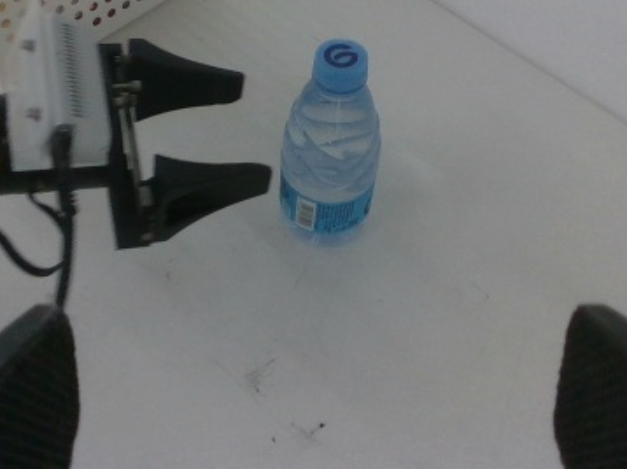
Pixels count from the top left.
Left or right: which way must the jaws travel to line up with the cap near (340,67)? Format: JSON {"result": "right"}
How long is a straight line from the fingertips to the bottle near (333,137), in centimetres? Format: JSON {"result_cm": 36.1}
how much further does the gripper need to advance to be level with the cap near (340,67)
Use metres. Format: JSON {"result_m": 0.331}
